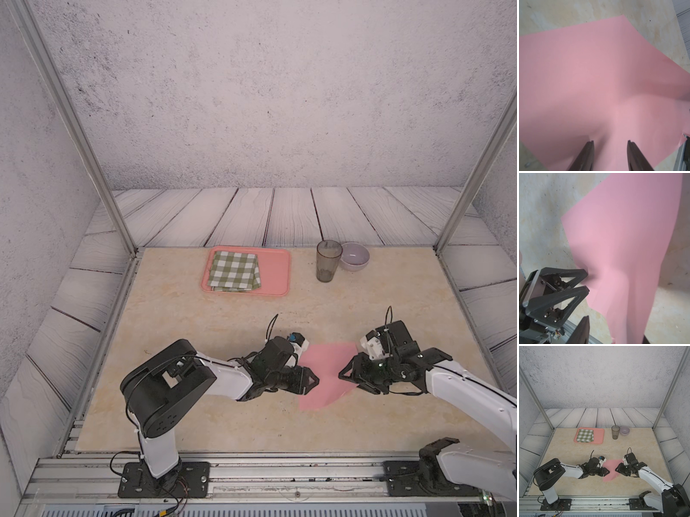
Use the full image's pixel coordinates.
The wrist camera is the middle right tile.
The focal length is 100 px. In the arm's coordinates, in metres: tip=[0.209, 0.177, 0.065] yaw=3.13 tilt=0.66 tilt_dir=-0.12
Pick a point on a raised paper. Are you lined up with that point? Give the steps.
Raised paper: pixel (621, 232)
Where the gripper would land, going straight down: (632, 289)
Gap right in the picture ~ -0.021 m
Gap up in the picture ~ 0.071 m
Picture right, in the arm's axes = (cos(yaw), sin(yaw)) = (cos(3.13), sin(3.13)) = (-1.000, 0.012)
Picture up, in the arm's axes = (-sin(yaw), cos(yaw)) = (-0.012, -1.000)
Move = gap right * picture right + gap up * picture up = -0.021 * (-1.000, 0.012) + 0.071 * (-0.012, -1.000) = (0.020, -0.071) m
Target = tip + move = (0.209, 0.177) + (0.020, -0.071) = (0.229, 0.106) m
Distance to move = sqrt(0.020**2 + (-0.071)**2) = 0.074 m
Lined up (within 0.02 m)? 0.074 >= 0.02, so no
